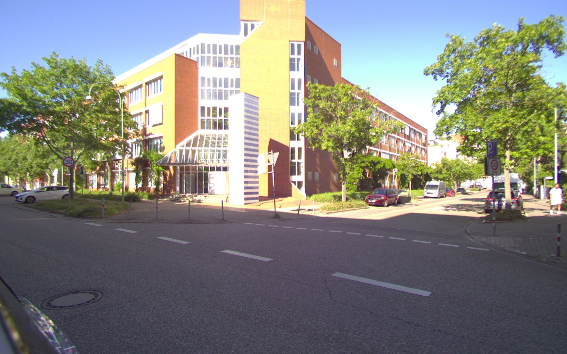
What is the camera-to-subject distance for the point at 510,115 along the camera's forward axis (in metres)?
13.4

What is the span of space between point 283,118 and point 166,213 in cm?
1530

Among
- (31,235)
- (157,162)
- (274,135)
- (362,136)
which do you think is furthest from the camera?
(157,162)

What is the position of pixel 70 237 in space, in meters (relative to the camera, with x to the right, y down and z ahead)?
(-6.34, 1.81, 8.96)

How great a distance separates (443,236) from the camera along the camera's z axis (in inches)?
387

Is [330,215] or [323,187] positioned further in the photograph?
[323,187]

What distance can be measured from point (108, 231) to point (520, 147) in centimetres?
1749

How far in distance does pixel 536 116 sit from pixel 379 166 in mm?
26379

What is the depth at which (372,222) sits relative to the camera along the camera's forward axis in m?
13.5

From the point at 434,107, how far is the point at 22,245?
732 inches

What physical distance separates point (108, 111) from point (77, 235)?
63.6 feet

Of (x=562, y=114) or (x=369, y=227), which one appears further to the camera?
(x=562, y=114)

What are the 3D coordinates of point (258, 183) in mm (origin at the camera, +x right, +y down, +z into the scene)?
(-1681, 583, 23590)

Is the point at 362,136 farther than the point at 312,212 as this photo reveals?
Yes

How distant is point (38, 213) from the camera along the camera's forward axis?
17.9 meters

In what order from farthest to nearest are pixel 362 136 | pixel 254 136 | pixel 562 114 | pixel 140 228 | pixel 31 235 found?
pixel 254 136 > pixel 362 136 > pixel 562 114 > pixel 140 228 > pixel 31 235

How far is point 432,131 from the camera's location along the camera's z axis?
50.3 ft

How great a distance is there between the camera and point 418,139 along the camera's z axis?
69224 millimetres

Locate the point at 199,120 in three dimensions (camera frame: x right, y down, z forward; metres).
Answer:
(-9.06, -6.11, 33.42)

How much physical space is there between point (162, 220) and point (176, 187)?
17.9 metres

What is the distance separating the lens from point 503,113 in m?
13.0

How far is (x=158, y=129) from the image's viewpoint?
109 feet

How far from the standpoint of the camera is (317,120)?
2275cm
